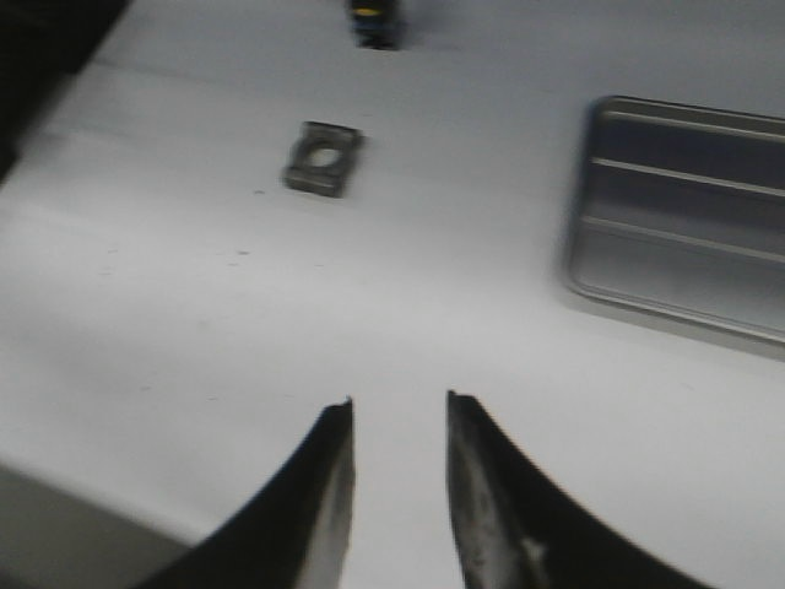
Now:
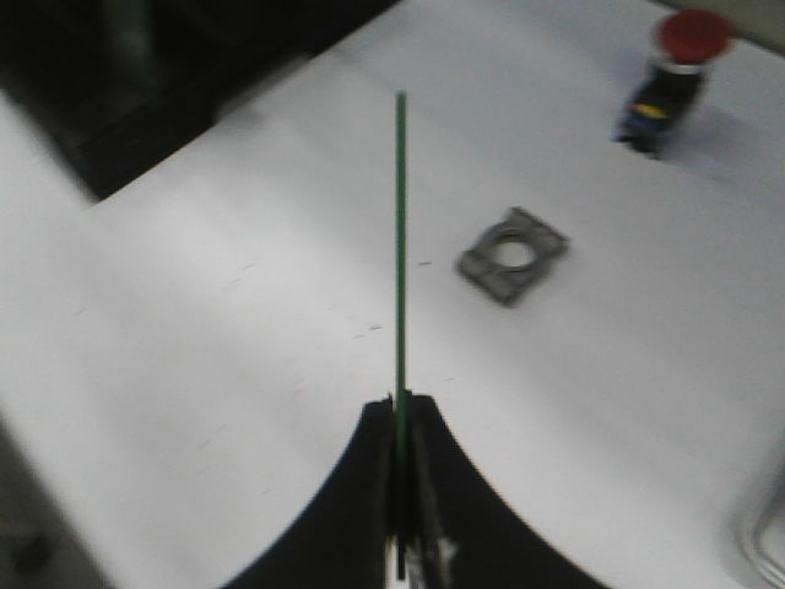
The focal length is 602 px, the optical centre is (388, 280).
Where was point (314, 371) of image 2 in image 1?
[208, 306]
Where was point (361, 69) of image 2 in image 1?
[131, 64]
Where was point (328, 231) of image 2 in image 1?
[167, 201]
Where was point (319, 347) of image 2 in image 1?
[203, 288]
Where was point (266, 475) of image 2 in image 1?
[206, 393]
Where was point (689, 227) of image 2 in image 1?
[438, 87]
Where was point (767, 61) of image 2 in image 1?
out of view
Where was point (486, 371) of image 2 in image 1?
[339, 246]
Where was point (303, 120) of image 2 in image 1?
[101, 125]
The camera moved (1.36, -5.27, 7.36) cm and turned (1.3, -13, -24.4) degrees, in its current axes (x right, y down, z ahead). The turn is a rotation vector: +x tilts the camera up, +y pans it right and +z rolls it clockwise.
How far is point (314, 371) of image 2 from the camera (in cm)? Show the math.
Match in image 1: (208, 306)
Lens distortion: small
Without the rotation = (208, 306) rotated by (-1.3, 13, 24.4) degrees = (348, 272)
Parallax in y = 272 - 371 = -99 px
Pixels from centre = 272 - 280 = -8 px
Depth = (focal length × move down - pixels from centre × move ahead) / parallax = (602 × (-5.27) - (-8) × 7.36) / (-99) = (-3172.54 - (-58.88)) / (-99) = -3113.66 / (-99) = 31.5 cm
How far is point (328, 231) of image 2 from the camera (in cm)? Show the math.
Match in image 1: (167, 201)
Lens distortion: small
Without the rotation = (167, 201) rotated by (-1.3, 13, 24.4) degrees = (355, 166)
Parallax in y = 166 - 231 = -65 px
Pixels from centre = 166 - 280 = -114 px
Depth = (focal length × move down - pixels from centre × move ahead) / parallax = (602 × (-5.27) - (-114) × 7.36) / (-65) = (-3172.54 - (-839.04)) / (-65) = -2333.5 / (-65) = 35.9 cm
